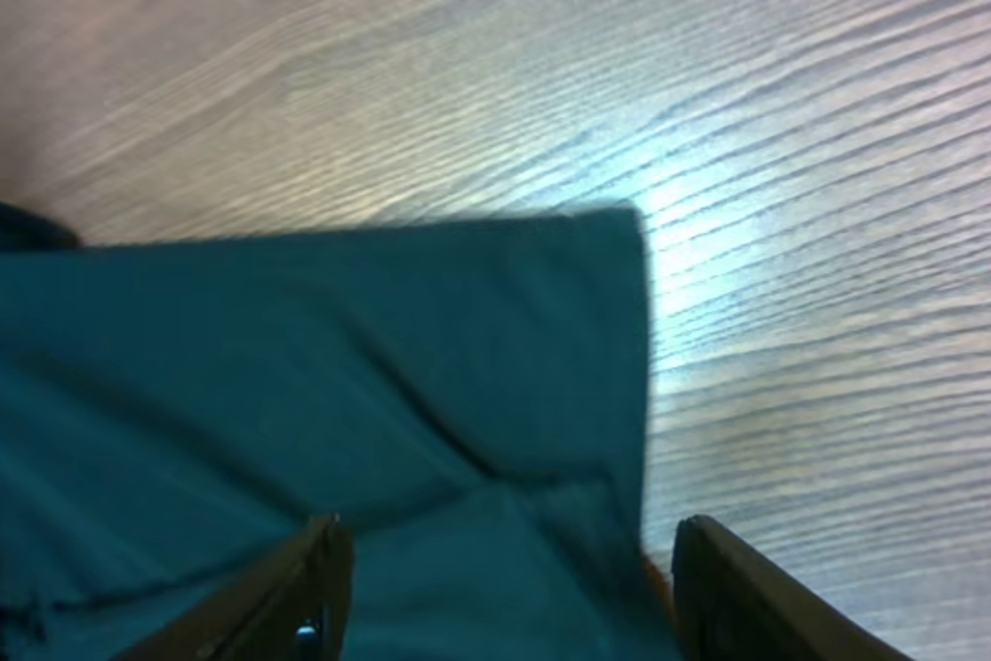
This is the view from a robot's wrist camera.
The Euclidean distance from the gripper fingertips to the fabric at pixel (195, 393) is 0.316 meters.
